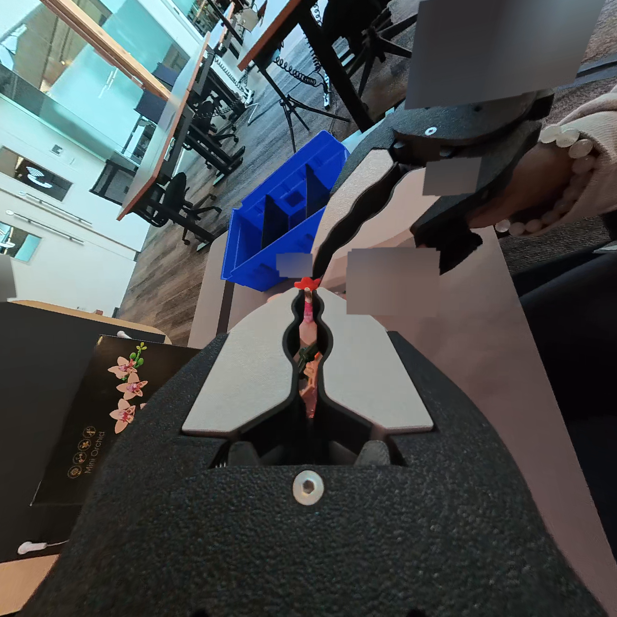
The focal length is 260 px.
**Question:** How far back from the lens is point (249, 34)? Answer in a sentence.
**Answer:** The distance between the lens and point (249, 34) is 4.7 feet.

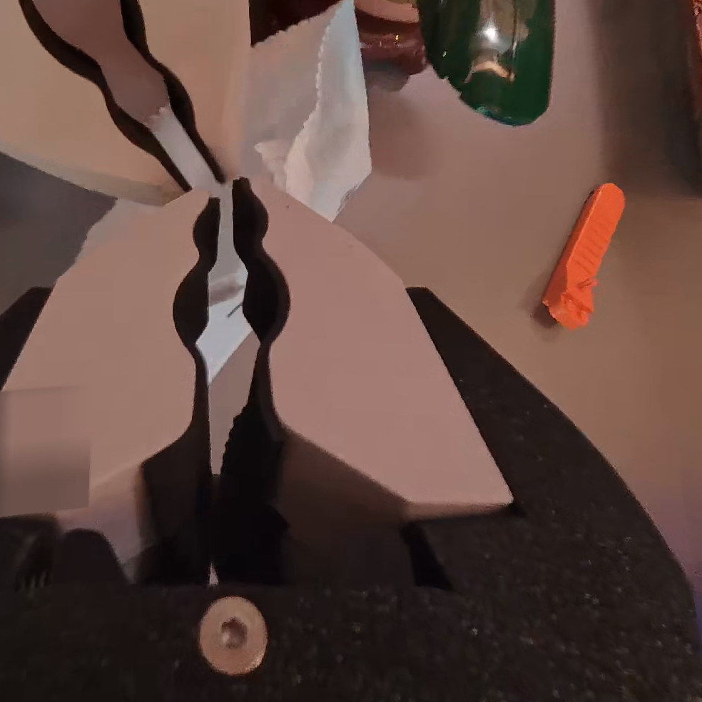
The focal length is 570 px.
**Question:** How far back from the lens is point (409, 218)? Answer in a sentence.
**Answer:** The distance between the lens and point (409, 218) is 0.8 feet.

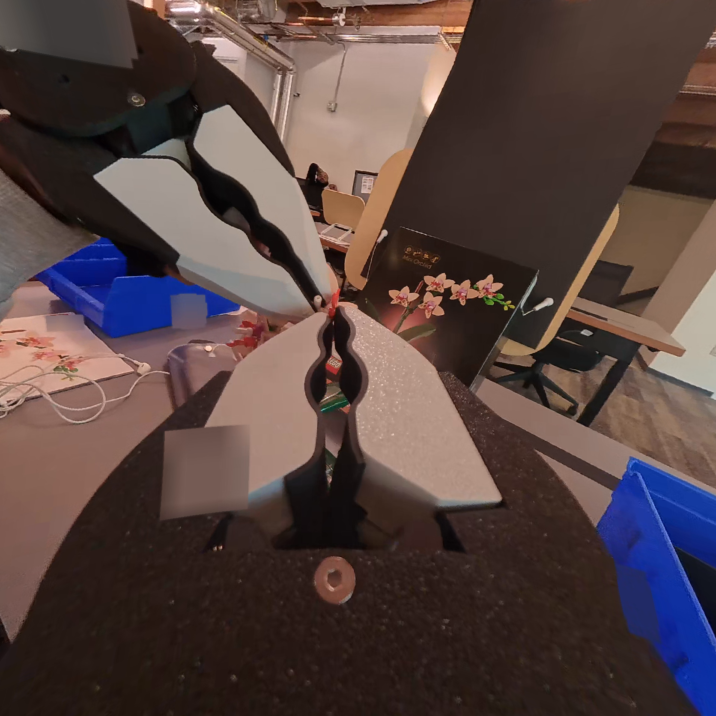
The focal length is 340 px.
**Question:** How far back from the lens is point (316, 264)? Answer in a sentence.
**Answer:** The distance between the lens and point (316, 264) is 0.5 feet.

